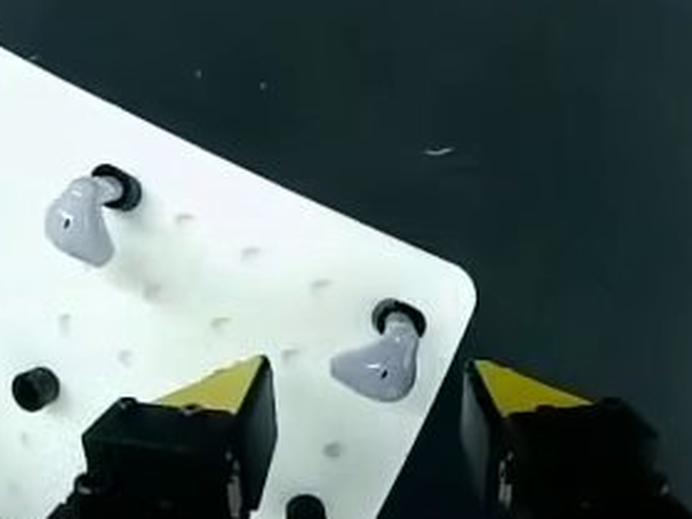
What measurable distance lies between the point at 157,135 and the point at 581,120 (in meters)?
0.131

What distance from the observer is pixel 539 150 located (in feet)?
0.498

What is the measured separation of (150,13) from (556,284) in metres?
0.151

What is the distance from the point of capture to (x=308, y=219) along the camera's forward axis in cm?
13.6

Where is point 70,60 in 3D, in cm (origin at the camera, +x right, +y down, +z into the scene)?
(-8.6, -5.7, 13.7)

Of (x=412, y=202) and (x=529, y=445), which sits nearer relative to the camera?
(x=529, y=445)

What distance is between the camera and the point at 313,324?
13.6 centimetres

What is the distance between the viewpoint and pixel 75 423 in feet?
0.425

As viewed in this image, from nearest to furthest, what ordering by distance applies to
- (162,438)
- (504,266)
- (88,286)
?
(162,438)
(88,286)
(504,266)

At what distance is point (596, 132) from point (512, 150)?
3.3 centimetres

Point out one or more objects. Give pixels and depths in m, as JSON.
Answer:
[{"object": "lavender earbud", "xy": [383, 361], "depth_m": 0.106}]

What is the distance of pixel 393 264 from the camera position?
0.138 meters

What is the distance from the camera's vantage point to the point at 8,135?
0.127m

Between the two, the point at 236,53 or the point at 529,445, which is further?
the point at 236,53

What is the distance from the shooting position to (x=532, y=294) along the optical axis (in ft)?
0.496

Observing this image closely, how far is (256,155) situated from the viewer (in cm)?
14.3

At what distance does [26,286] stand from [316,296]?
8.2cm

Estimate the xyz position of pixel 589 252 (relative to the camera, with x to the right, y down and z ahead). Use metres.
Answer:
(0.077, 0.000, 0.153)
